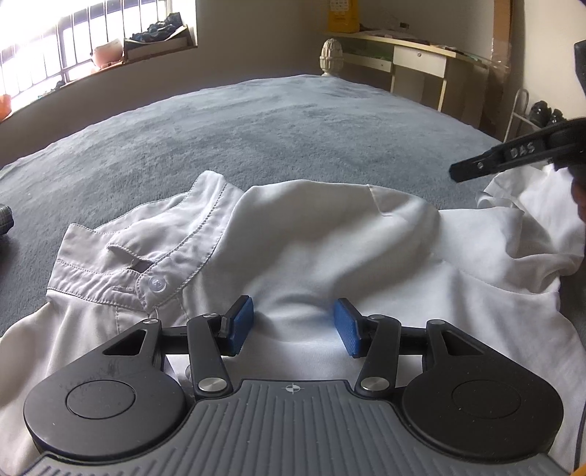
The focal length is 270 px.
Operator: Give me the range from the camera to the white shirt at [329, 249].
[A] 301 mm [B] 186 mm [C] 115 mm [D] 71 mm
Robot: B
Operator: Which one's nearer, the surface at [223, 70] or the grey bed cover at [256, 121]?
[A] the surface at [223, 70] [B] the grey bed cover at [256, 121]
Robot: B
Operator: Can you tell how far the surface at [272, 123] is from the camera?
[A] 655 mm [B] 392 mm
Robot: B
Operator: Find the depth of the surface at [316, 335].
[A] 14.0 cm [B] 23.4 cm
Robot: A
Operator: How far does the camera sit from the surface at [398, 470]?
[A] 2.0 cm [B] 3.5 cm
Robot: B
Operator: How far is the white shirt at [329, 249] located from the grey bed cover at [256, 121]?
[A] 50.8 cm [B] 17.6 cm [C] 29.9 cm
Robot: C
